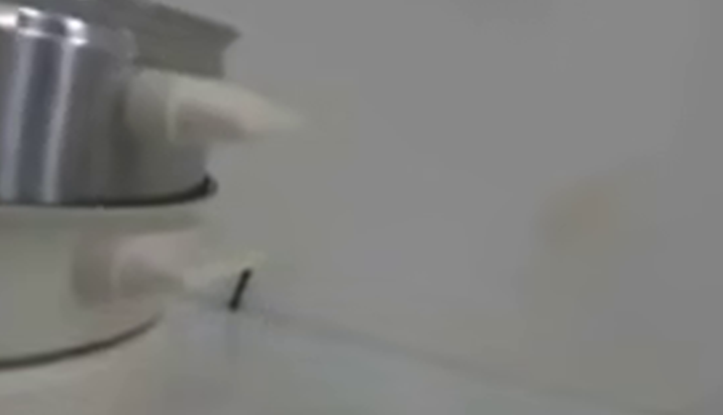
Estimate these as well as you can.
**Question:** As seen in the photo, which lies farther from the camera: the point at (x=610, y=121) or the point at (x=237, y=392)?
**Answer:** point at (x=610, y=121)

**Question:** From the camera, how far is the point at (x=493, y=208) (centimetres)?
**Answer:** 67.8

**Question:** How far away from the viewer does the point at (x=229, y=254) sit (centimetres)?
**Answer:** 36.4

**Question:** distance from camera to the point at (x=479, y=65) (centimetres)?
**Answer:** 67.3

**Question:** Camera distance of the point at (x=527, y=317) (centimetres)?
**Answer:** 68.0

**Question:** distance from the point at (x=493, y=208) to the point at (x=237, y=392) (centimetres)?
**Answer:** 24.1

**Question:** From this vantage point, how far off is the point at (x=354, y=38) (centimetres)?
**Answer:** 68.9

